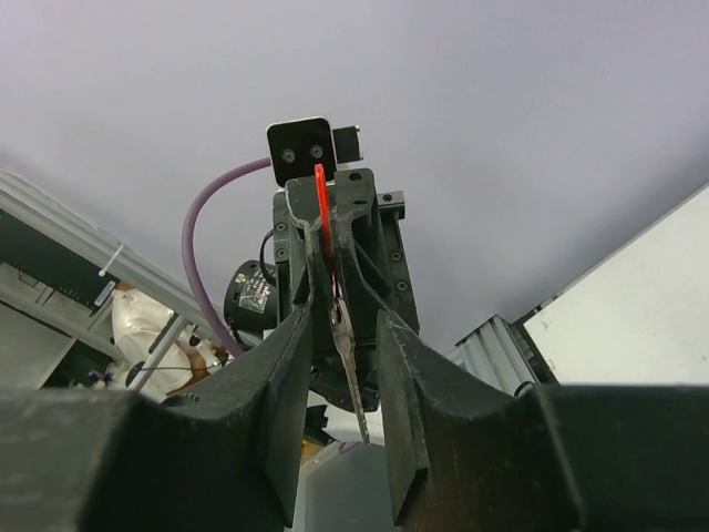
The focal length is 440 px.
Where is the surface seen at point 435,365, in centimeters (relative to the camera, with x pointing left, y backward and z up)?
(-1.8, -9.3, -2.2)

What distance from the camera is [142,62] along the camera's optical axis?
1.660 ft

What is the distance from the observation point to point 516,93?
21.99 inches

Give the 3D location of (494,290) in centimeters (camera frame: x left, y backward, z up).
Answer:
(-23.5, -72.0, -4.4)

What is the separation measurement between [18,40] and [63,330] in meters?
2.721

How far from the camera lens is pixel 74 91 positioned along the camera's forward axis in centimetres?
51.8

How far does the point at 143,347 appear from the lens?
4.061ft

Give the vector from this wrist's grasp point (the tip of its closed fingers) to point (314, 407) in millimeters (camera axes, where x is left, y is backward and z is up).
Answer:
(45, -401, -162)

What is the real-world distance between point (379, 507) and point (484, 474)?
0.745 m

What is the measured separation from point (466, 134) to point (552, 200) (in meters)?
0.173

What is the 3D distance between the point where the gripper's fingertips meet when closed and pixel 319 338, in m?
0.046

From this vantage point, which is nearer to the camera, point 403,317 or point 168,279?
point 403,317

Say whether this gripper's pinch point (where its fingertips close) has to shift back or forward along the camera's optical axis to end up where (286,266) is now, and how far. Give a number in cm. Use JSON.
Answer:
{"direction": "forward", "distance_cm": 9.2}

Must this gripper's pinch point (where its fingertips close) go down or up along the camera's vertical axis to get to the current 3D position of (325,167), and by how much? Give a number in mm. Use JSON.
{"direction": "up", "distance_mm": 82}

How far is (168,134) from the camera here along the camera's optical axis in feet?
1.807

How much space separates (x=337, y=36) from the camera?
1.663 ft

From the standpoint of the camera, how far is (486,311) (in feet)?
2.434

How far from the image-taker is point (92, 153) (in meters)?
0.558

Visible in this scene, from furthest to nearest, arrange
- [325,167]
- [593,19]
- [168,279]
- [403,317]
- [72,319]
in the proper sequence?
[72,319], [168,279], [593,19], [325,167], [403,317]

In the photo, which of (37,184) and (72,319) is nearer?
(37,184)

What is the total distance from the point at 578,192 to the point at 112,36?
643 millimetres

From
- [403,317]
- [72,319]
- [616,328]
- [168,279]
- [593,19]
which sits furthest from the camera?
[72,319]

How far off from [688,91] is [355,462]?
77.5cm

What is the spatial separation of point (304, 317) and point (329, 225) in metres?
0.038

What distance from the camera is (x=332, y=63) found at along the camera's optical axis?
20.55 inches

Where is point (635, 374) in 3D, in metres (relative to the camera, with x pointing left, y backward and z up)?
(-0.340, -0.518, -0.132)

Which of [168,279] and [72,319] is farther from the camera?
[72,319]
